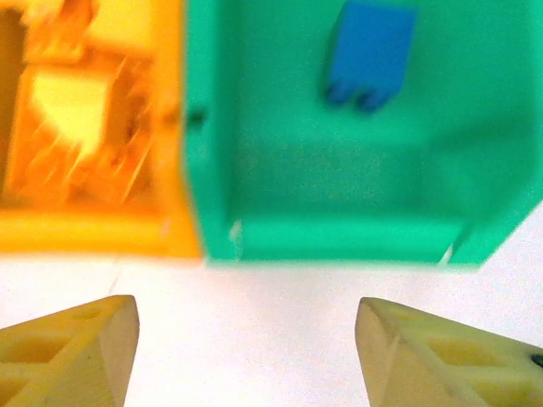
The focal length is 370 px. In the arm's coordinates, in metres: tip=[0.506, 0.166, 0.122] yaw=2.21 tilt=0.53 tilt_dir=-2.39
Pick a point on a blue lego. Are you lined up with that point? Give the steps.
Blue lego: at (369, 60)
Going straight down, the gripper lands at: (257, 269)
Offset right in the image ~ 0.049 m
Offset up in the image ~ 0.093 m
Image right, in the arm's axes = (cos(yaw), sin(yaw)) = (cos(2.21), sin(2.21)) = (-0.597, 0.803)
Image up, in the arm's axes = (-sin(yaw), cos(yaw)) = (-0.803, -0.597)
Move = offset right * image right + offset up * image up = 0.049 * (-0.597, 0.803) + 0.093 * (-0.803, -0.597) = (-0.104, -0.016) m
New position = tip + move = (0.506, 0.166) + (-0.104, -0.016) = (0.402, 0.150) m
Distance to move = sqrt((-0.104)**2 + (-0.016)**2) = 0.105 m
Lined up (within 0.02 m)? 0.105 >= 0.02, so no
